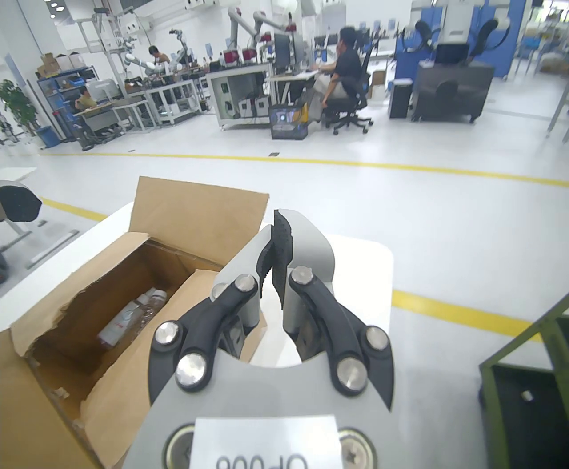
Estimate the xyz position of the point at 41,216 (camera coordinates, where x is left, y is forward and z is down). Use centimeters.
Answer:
(267.6, 226.0, -14.0)

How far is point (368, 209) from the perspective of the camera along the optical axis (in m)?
1.590

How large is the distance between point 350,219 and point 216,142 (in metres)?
2.599

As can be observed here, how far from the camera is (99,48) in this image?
4338mm

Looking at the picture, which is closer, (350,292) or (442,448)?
(350,292)

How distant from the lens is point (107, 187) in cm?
259.2

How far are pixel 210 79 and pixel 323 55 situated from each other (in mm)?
2491

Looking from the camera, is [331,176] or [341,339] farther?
[331,176]

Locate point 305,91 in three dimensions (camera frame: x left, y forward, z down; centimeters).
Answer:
(-38.5, 283.9, -186.6)

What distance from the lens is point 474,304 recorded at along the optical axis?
948mm

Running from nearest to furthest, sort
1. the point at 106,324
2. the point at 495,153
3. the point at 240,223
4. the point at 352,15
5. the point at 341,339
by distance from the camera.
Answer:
the point at 341,339 → the point at 240,223 → the point at 106,324 → the point at 495,153 → the point at 352,15

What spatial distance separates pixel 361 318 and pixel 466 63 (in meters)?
3.684

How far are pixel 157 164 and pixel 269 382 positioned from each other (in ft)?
11.370

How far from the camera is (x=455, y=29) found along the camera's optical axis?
2.243 metres

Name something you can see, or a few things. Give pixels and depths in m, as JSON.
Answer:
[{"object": "box", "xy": [196, 214], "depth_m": 0.352}]

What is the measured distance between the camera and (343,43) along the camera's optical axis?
2419 millimetres

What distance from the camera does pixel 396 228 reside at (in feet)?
4.592

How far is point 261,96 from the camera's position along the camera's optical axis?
3.308m
